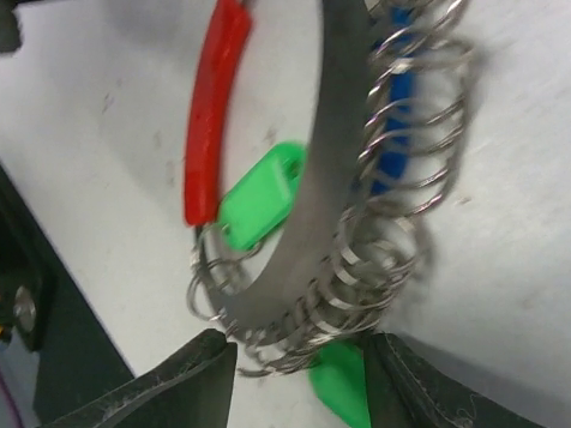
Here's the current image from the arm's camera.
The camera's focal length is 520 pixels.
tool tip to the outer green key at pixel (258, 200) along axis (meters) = 0.049
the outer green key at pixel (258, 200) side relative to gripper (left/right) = left
